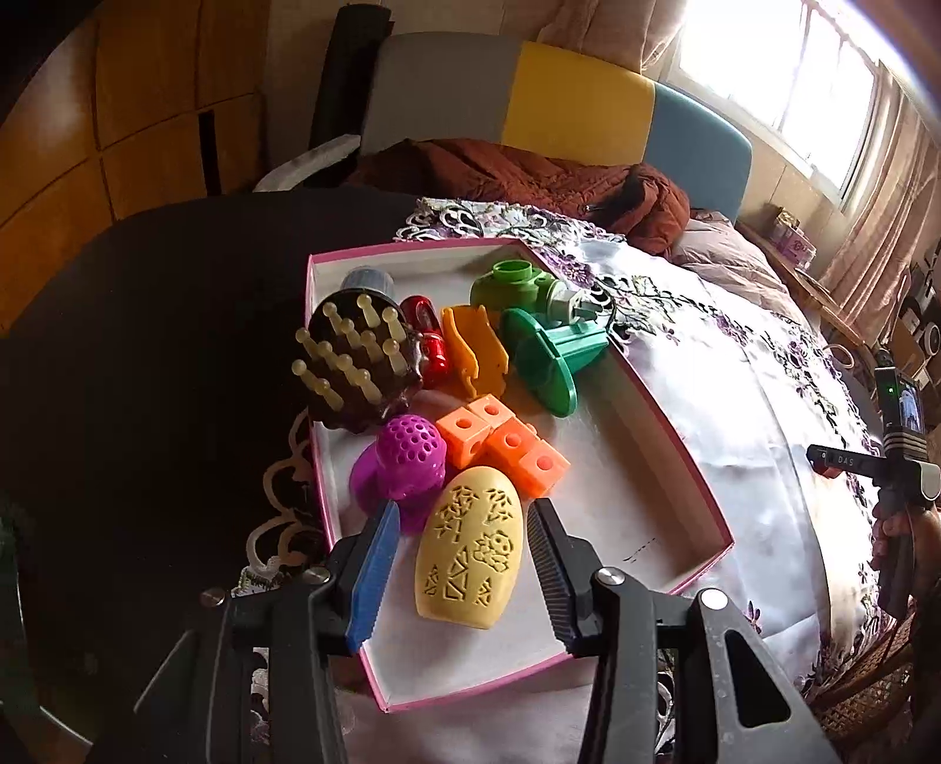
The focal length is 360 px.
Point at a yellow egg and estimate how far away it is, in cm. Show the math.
Position in the image: (471, 539)
Edge pixels: (422, 535), (521, 555)
Size in pixels = √((521 − 422)² + (555 − 535)²) = 101 px
True size ≈ 4.2 cm
Distance from the camera = focal length × true size / size in pixels = 360 × 4.2 / 101 = 15.0 cm
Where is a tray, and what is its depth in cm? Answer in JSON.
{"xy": [635, 494], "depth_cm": 19.1}
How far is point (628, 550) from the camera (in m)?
0.17
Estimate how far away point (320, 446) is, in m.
0.16
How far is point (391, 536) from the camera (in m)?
0.11
